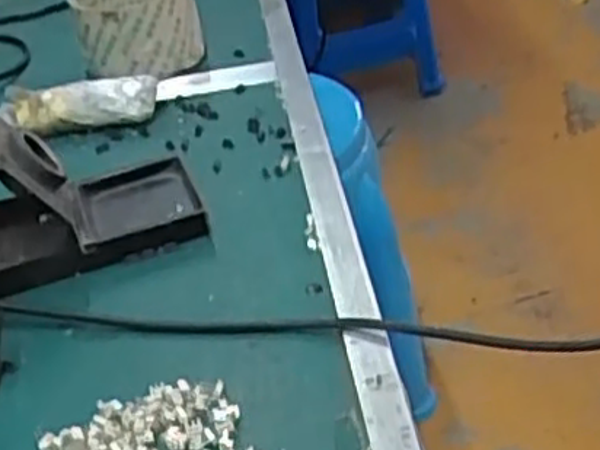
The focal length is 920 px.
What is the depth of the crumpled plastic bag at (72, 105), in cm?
60.2
